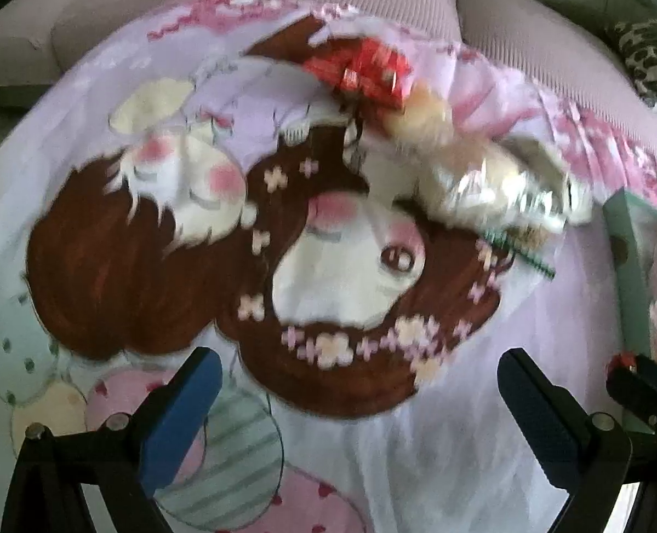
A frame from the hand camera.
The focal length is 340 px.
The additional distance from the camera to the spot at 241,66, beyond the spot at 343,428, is 3.2 inches.
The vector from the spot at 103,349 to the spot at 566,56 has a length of 26.9 inches.
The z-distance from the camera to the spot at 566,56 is 14.7 inches.
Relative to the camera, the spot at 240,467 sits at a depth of 5.0 inches.
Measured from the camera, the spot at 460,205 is 5.9 inches away.
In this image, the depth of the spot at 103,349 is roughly 5.4 inches.
